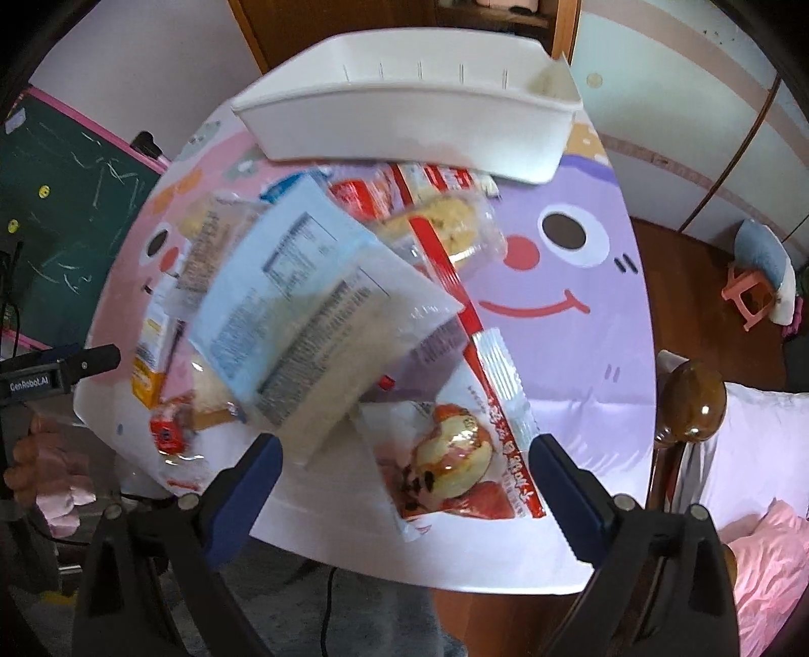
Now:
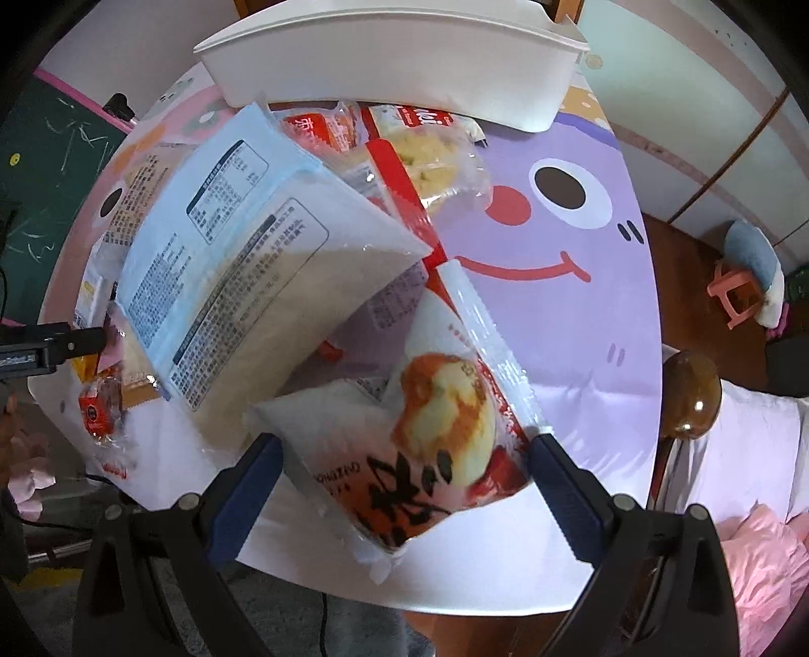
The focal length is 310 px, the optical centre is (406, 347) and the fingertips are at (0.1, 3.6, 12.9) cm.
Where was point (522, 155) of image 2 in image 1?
[530, 204]
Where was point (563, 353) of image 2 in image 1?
[567, 374]
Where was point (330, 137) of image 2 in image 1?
[372, 202]
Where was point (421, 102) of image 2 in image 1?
[443, 161]
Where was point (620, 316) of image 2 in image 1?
[615, 340]
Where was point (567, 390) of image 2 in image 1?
[571, 403]
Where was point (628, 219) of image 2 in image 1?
[624, 252]
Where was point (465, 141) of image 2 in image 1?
[483, 199]
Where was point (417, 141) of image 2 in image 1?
[444, 205]
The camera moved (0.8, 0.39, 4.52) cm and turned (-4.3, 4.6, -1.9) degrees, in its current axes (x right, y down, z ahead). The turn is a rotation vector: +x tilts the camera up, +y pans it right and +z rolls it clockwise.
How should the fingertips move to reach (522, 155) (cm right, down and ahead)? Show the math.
Same point in image 1: (530, 204)
Lens distortion: too large to triangulate
Depth by eye: about 18.3 cm
Right of the camera: about 8.5 cm
Down from the camera: about -14.0 cm
Offset = (right, down, depth) - fingertips = (8.5, -14.0, 18.3) - (0.1, 3.6, 12.9) = (8.4, -17.6, 5.4) cm
Between the fingers? no
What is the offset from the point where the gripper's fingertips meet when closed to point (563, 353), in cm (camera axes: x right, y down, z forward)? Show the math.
Same point in image 1: (567, 374)
Lens distortion: too large to triangulate
Depth by eye: about 15.1 cm
Right of the camera: about 8.4 cm
Down from the camera: about 0.3 cm
Offset = (right, down, depth) - fingertips = (8.4, 0.3, 15.1) - (0.1, 3.6, 12.9) = (8.3, -3.3, 2.2) cm
Between the fingers? no
